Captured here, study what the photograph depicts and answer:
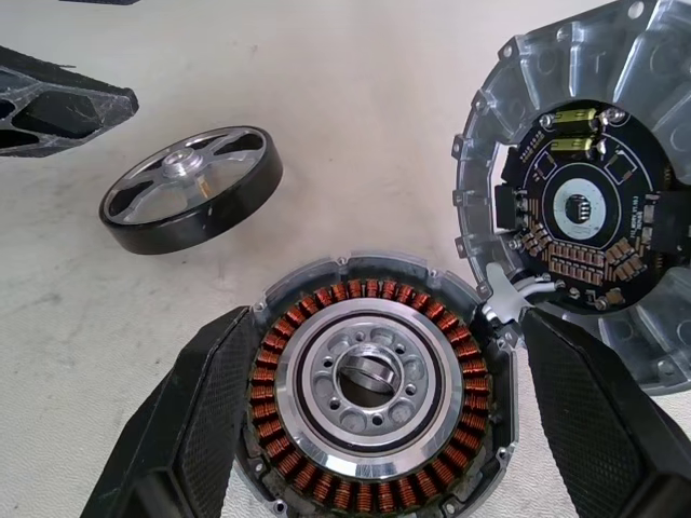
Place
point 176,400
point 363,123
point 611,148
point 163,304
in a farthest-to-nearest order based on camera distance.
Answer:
point 363,123, point 163,304, point 611,148, point 176,400

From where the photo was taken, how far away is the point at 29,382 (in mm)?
161

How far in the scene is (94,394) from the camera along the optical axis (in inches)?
6.13

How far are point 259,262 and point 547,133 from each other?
129mm

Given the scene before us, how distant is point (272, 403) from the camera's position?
0.13 meters

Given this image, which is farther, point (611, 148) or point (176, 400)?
point (611, 148)

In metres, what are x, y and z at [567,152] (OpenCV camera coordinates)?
(0.054, -0.025, 0.100)

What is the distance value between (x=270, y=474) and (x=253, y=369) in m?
0.03

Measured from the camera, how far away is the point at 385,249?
19.5 centimetres

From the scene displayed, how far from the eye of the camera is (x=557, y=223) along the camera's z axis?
11.0 cm

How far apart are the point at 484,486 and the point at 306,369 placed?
0.06m

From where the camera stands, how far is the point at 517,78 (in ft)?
0.35

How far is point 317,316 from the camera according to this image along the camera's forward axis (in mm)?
144

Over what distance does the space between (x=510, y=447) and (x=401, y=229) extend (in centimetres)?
11.2

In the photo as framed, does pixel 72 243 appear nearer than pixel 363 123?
Yes

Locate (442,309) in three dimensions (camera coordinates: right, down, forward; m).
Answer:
(0.035, 0.018, 0.144)

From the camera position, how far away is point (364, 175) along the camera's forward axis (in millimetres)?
230
